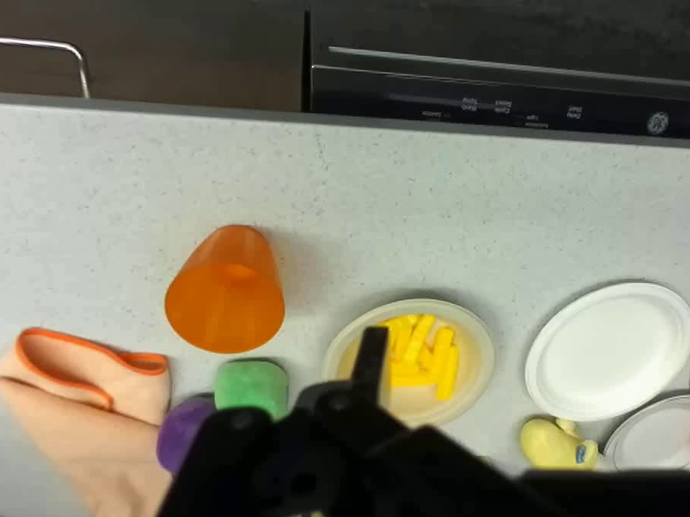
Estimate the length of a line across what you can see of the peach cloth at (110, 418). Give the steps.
Actual size ≈ 11.8 cm
Opposite edges: (48, 458), (170, 382)
Size in pixels = √((170 − 48)² + (458 − 382)²) = 144 px
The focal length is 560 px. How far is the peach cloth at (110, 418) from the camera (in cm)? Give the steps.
Distance from the camera = focal length × actual size ÷ size in pixels = 560 × 11.8 ÷ 144 = 45.9 cm
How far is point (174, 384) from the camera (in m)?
0.51
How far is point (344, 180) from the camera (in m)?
0.43
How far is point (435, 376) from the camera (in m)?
0.53
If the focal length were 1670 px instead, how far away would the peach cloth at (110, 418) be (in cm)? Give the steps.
Distance from the camera = focal length × actual size ÷ size in pixels = 1670 × 11.8 ÷ 144 = 136.8 cm
